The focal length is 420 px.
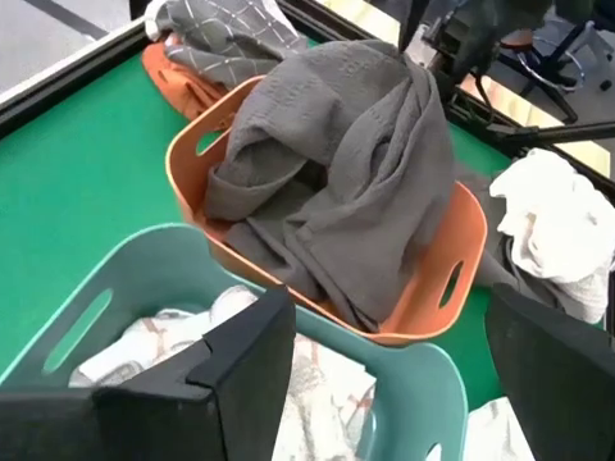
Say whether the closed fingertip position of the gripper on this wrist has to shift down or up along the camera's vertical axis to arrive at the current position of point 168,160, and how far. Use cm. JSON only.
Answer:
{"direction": "up", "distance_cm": 7.5}

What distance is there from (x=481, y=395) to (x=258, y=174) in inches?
12.96

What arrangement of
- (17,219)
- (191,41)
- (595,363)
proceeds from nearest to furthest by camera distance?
(595,363), (17,219), (191,41)

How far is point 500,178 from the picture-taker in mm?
540

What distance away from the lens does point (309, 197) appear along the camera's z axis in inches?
16.44

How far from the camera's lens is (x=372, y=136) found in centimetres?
37.7

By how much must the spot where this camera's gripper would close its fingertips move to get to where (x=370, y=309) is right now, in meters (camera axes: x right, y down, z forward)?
(0.038, 0.053, 0.276)

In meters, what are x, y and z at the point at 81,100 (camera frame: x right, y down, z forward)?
(-0.257, -0.149, 0.503)

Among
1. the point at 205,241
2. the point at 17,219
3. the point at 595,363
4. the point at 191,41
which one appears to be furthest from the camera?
the point at 191,41

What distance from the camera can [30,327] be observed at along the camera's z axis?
1.215 ft

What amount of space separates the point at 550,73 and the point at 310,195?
9.405ft

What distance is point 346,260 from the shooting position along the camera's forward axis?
0.371m

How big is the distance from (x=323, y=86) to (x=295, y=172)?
84 millimetres

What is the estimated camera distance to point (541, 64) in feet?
8.481

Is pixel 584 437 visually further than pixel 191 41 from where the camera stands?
No

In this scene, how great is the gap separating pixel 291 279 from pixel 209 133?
0.164m

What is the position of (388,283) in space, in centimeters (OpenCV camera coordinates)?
(7.7, 5.0, 38.5)

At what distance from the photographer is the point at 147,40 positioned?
575 millimetres

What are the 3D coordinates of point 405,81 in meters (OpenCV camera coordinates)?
(0.092, -0.139, 0.381)

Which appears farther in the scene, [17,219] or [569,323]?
[17,219]

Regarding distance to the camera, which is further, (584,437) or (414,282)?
(414,282)

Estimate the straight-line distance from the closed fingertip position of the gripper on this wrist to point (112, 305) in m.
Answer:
0.259

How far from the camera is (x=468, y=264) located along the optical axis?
0.384 meters

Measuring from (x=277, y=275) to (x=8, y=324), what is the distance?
0.224m

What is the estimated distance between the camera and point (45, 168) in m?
0.449

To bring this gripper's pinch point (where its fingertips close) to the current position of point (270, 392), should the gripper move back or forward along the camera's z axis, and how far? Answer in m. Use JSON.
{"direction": "back", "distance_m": 0.025}

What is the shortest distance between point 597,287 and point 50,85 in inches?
26.24
